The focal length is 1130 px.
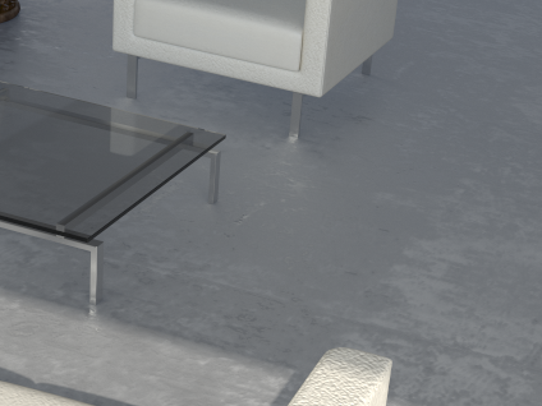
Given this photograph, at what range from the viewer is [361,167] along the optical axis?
140 inches

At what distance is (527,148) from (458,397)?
5.16 feet

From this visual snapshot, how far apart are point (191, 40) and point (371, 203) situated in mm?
861

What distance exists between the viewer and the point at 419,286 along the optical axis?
114 inches

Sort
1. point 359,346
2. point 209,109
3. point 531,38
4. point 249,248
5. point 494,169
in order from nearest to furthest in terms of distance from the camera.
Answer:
point 359,346
point 249,248
point 494,169
point 209,109
point 531,38

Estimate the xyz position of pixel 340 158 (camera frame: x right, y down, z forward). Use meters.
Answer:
(0.22, -0.14, 3.60)

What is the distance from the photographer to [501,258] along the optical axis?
3065 millimetres

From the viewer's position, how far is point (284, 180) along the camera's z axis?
3419 millimetres

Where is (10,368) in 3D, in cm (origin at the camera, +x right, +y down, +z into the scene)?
(-54, 34, 245)

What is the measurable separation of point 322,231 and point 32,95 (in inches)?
36.7

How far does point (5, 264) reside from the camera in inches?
112

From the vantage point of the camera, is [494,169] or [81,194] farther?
[494,169]

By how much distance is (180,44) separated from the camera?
12.3 ft

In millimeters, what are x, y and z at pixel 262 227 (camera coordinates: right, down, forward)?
(-20, 68, 3124)

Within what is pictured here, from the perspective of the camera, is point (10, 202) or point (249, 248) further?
point (249, 248)

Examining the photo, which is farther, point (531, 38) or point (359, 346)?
point (531, 38)

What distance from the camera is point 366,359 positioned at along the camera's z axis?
58.6 inches

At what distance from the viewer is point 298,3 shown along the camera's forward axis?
12.4 feet

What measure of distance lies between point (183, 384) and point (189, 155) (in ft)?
2.64

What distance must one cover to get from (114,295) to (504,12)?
10.8 ft

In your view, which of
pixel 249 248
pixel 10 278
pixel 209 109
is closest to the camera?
pixel 10 278

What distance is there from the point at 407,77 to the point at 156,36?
3.61 feet

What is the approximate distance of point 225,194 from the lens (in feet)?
10.8
